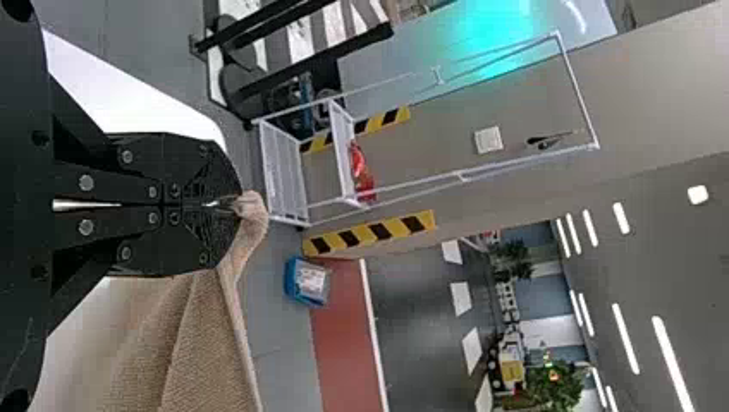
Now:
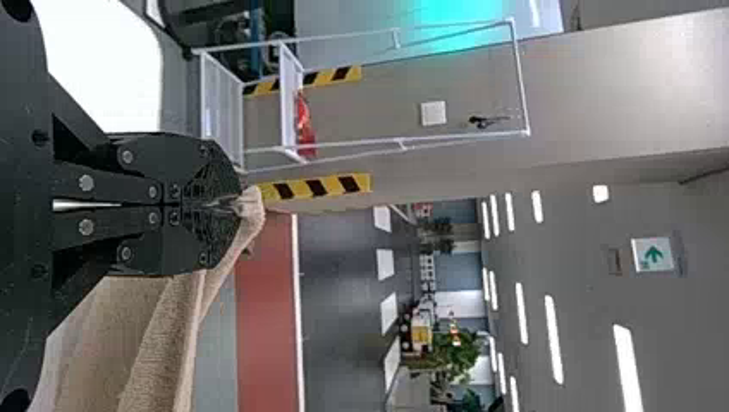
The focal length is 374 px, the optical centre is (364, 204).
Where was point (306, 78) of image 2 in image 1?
[357, 126]
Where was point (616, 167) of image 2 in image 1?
[710, 165]
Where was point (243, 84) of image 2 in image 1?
[299, 143]
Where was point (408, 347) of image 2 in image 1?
[499, 386]
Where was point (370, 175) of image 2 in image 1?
[433, 212]
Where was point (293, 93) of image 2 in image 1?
[346, 143]
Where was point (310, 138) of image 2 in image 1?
[368, 184]
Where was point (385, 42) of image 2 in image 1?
[429, 80]
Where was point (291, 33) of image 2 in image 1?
[337, 88]
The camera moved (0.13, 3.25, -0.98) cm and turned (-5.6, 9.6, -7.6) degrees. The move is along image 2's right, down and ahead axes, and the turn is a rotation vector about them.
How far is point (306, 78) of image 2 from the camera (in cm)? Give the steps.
Same point in image 1: (357, 126)
Lens distortion: small
Corrected for the turn = (357, 126) rotated by (5.6, -9.6, 7.6) degrees = (306, 81)
Disparity in y = 81 − 78 = 3 px, too small to triangulate
Estimated depth ≈ 213.2 cm
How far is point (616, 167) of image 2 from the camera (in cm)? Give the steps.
Same point in image 1: (710, 165)
Lens distortion: small
Corrected for the turn = (710, 165) rotated by (5.6, -9.6, 7.6) degrees = (615, 172)
Disparity in y = 172 − 167 = 5 px, too small to triangulate
Estimated depth ≈ 191.0 cm
